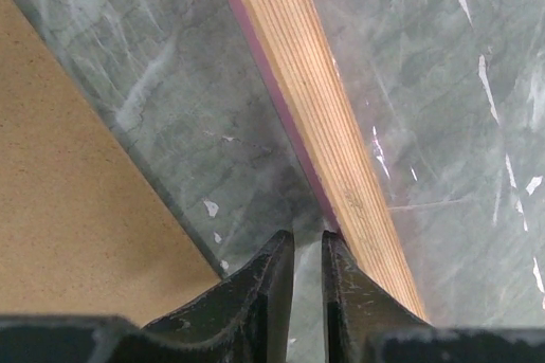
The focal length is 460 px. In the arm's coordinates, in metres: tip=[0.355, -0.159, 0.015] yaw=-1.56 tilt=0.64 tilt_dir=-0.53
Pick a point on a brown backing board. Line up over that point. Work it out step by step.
Brown backing board: at (28, 227)
Spot straight below the gripper: (301, 232)
Error right in the image ≈ -0.077 m
Error up in the image ≈ 0.016 m
Image right, in the arm's axes = (cos(yaw), sin(yaw)) = (cos(-1.56), sin(-1.56)) = (0.011, -1.000)
Image up, in the arm's axes = (-sin(yaw), cos(yaw)) = (1.000, 0.011)
Move = error right × image right + error up × image up = -0.077 × (0.011, -1.000) + 0.016 × (1.000, 0.011) = (0.015, 0.077) m
Target = tip + move = (0.355, -0.159) + (0.015, 0.077) = (0.370, -0.082) m
Distance to move = √(0.015² + 0.077²) = 0.078 m
Lined up before moving (within 0.02 m)? 0.078 ≥ 0.02, so no
